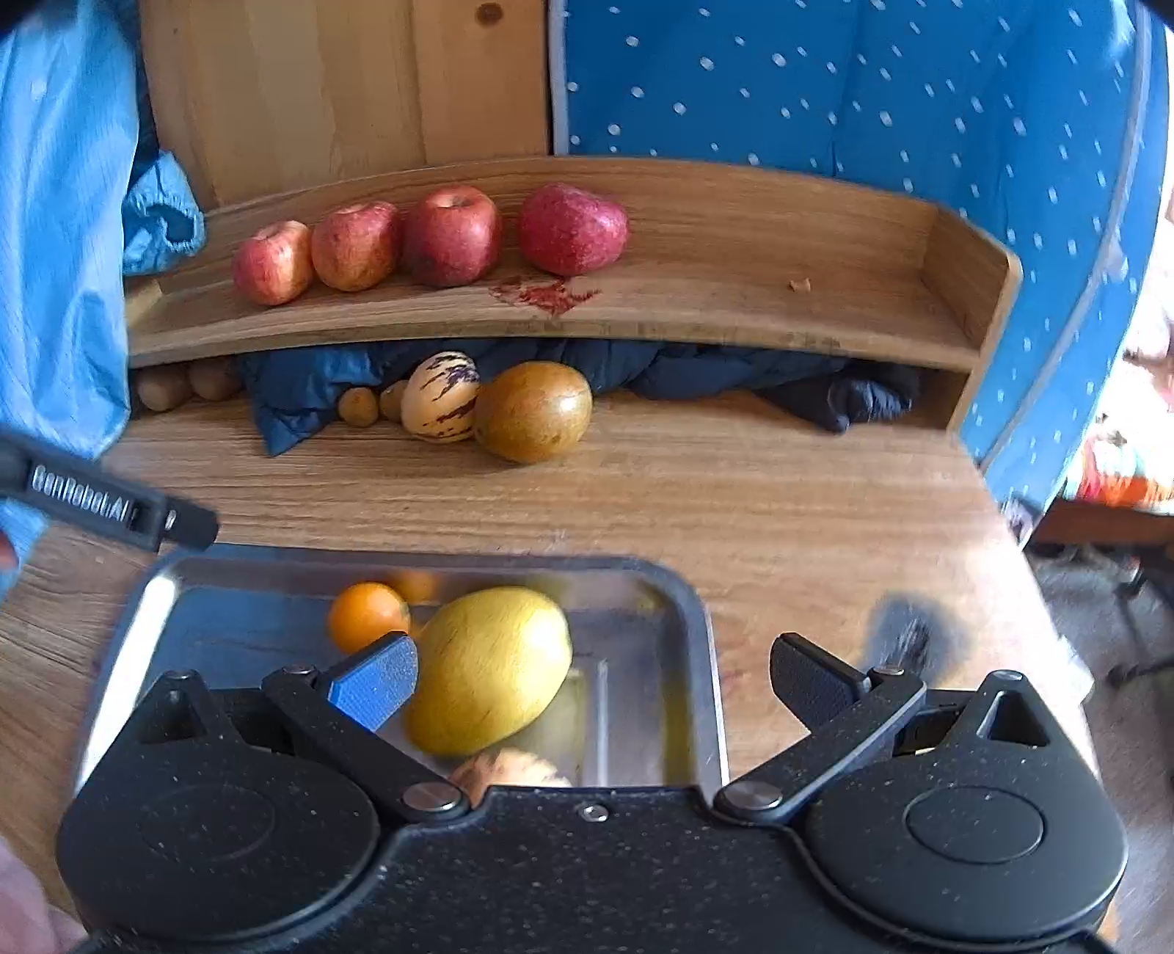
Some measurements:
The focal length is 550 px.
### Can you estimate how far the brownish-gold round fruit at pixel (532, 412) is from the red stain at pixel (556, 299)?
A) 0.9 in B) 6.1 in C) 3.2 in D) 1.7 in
C) 3.2 in

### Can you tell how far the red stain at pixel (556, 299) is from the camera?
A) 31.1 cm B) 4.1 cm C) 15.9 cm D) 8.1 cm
A) 31.1 cm

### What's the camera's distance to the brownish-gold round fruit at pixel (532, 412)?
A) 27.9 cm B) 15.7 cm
A) 27.9 cm

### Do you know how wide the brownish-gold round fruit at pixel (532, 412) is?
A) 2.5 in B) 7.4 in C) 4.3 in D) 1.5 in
A) 2.5 in

